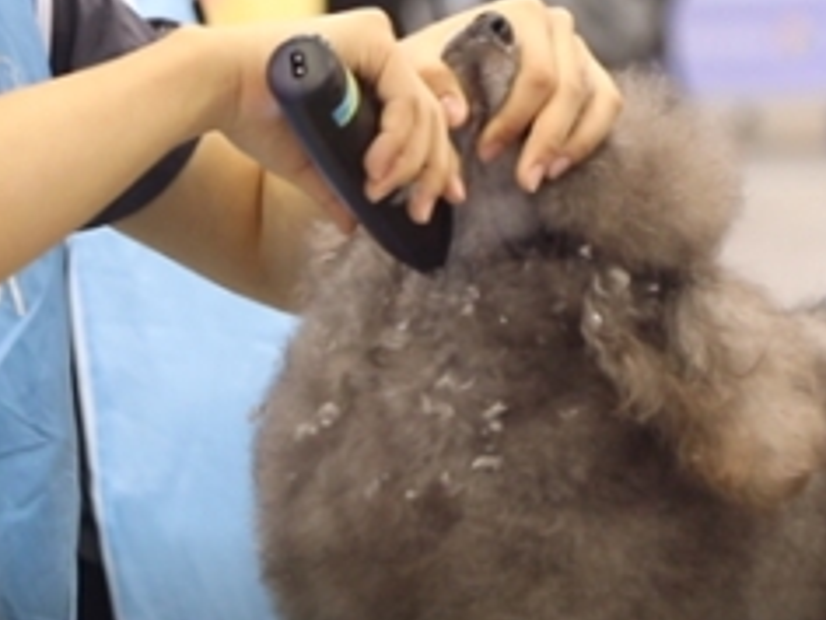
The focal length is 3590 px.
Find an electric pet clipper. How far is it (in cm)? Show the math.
Location: (344, 145)
Edge pixels: (281, 43), (428, 271)
Span in pixels = √((428 - 281)² + (271 - 43)²) = 271 px
True span ≈ 11.1 cm
Distance from the camera = focal length × true span / span in pixels = 3590 × 11.1 / 271 = 147.0 cm
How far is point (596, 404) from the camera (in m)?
1.495
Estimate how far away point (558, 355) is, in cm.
150.4
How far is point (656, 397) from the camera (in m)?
1.475
